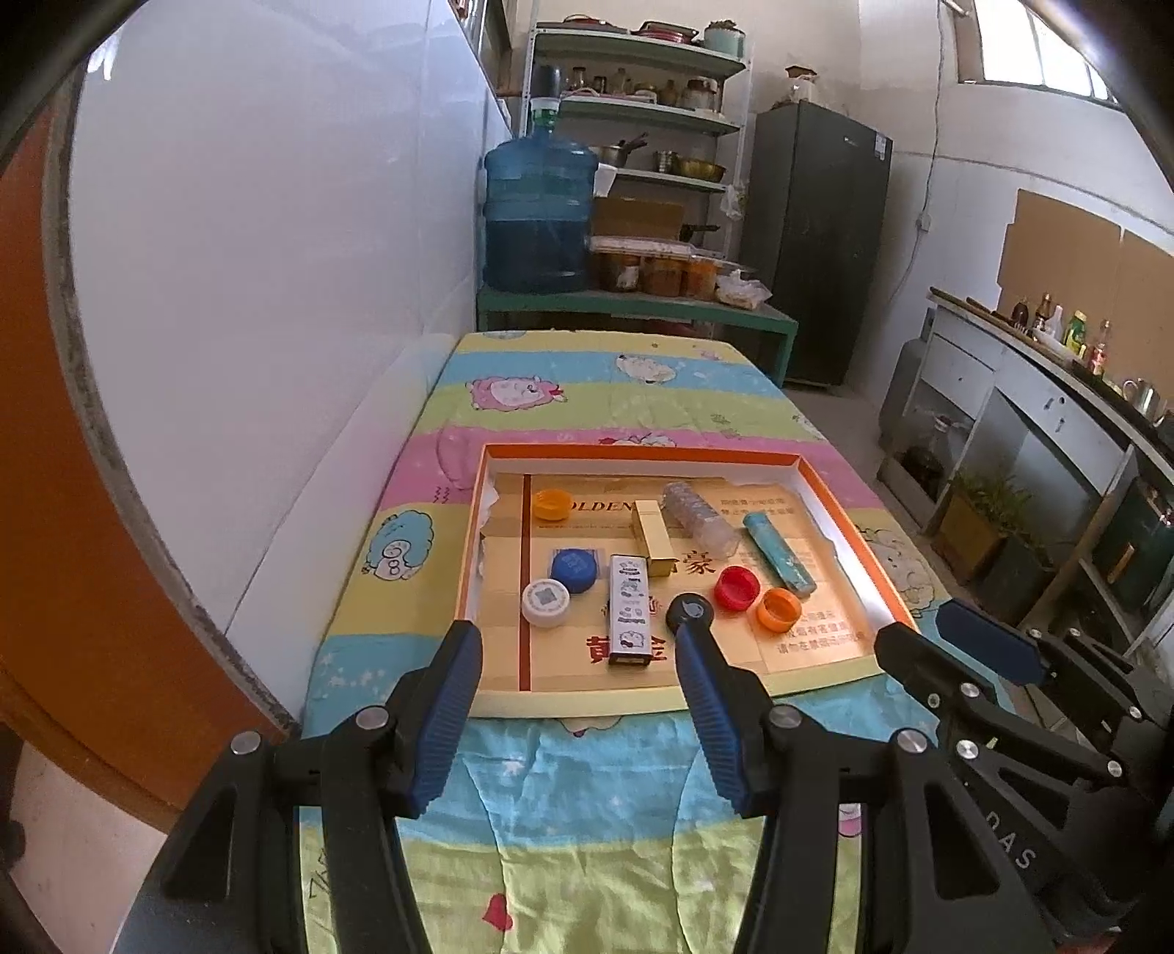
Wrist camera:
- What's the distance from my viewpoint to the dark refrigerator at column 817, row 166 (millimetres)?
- Approximately 1357mm.
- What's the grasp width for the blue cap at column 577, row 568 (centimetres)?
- Probably around 3.0cm.
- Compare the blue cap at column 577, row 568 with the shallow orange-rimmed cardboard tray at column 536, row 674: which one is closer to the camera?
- It looks like the shallow orange-rimmed cardboard tray is nearer.
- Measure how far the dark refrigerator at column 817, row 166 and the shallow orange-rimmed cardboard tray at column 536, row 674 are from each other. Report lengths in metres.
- About 2.247m apart.
